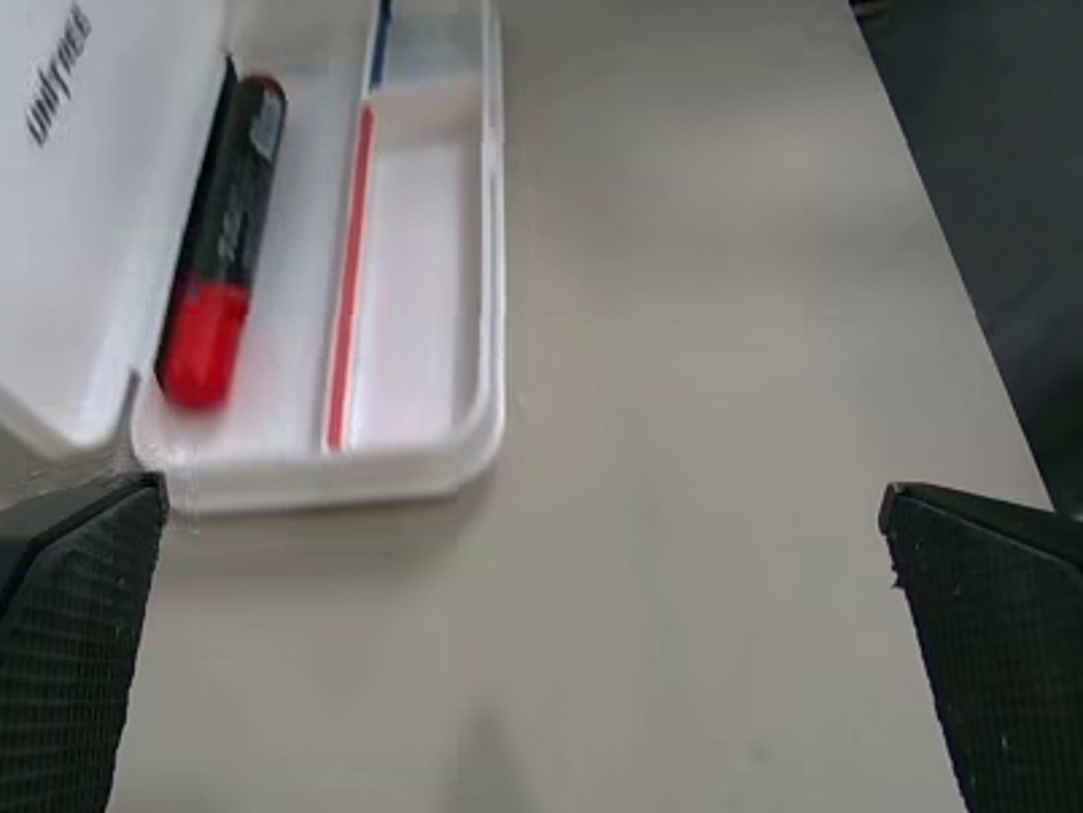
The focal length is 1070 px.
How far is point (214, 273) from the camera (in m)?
0.249
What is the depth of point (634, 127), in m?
0.286
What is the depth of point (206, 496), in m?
0.232
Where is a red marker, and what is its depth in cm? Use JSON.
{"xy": [222, 254], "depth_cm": 25.3}
